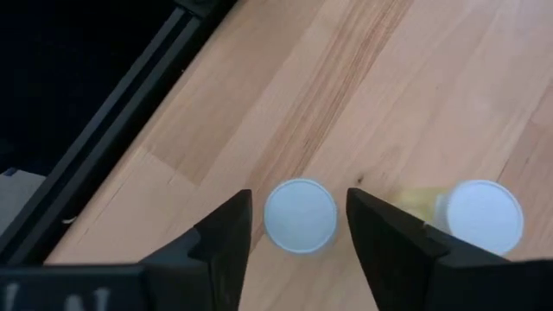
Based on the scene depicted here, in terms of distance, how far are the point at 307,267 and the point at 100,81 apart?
0.17 m

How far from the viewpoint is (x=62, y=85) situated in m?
0.18

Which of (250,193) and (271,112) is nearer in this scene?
(250,193)

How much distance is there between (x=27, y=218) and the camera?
16.0 centimetres

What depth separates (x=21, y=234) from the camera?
0.16m

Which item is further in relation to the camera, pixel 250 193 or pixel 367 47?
pixel 367 47

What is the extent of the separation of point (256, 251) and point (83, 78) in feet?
0.51

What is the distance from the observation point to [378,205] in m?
0.09

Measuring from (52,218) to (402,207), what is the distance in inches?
7.87

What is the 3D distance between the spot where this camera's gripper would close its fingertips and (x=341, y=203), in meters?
0.06

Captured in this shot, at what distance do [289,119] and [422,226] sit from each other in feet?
0.36

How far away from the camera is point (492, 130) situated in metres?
0.16

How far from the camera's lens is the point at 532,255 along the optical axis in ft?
0.50

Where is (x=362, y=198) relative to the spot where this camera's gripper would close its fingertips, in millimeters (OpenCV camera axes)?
(19, -4, -15)

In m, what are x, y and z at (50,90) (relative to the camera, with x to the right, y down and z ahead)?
(-0.144, -0.042, 0.177)

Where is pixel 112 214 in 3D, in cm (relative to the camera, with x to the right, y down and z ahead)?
(-9.5, 3.5, 16.2)

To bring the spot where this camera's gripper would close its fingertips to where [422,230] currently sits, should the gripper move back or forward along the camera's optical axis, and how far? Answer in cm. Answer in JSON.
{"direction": "back", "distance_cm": 3.9}

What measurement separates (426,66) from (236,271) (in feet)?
0.54

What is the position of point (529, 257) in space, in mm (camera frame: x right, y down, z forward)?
(139, 56, 152)

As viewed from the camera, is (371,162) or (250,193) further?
(371,162)

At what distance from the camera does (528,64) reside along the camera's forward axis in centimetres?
17.1

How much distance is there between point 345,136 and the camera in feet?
0.55

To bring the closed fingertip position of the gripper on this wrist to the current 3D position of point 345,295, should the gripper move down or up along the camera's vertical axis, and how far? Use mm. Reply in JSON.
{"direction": "down", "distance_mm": 58}

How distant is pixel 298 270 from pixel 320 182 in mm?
50

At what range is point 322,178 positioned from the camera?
0.16 metres
